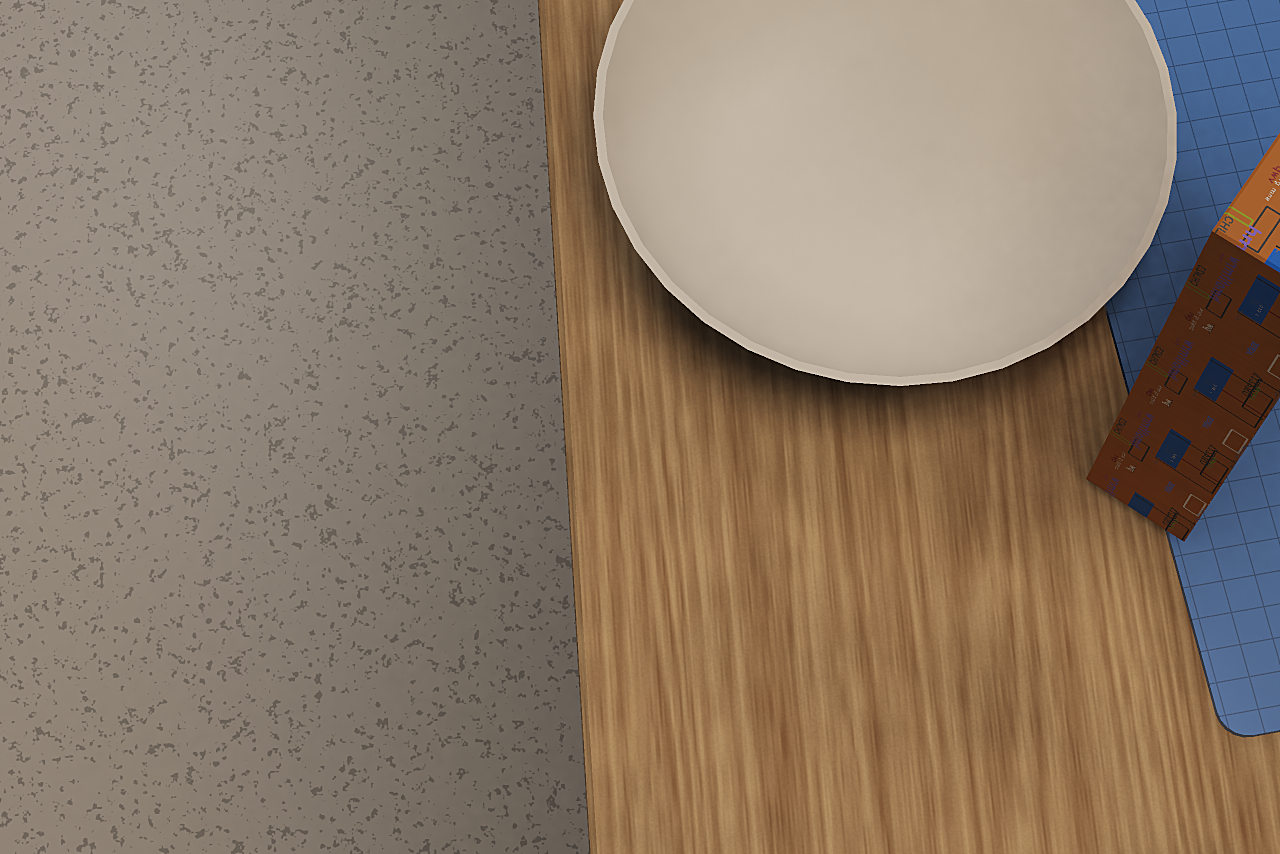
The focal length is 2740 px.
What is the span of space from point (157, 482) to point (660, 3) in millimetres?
738

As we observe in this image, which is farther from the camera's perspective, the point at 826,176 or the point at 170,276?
the point at 170,276

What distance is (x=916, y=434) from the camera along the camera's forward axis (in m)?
0.881

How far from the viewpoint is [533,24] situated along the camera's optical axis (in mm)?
1671

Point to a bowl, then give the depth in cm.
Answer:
(887, 171), 90.7 cm

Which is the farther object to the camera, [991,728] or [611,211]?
[611,211]

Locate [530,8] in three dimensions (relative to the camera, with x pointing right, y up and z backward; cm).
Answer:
(-6.7, 25.6, -167.4)

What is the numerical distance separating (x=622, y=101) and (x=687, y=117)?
29mm

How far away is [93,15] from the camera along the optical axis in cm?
166.6

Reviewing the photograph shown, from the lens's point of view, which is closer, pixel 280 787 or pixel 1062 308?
pixel 1062 308

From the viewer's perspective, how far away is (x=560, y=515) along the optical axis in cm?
155.7

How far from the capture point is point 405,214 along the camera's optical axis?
1.623 metres

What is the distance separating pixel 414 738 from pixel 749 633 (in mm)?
681

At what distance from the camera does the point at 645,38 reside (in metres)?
0.896

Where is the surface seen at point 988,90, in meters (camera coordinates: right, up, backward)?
(0.117, 0.113, -0.918)

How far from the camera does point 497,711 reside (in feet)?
4.972

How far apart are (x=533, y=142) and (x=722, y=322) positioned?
2.656 ft

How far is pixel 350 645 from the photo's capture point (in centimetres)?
152.7
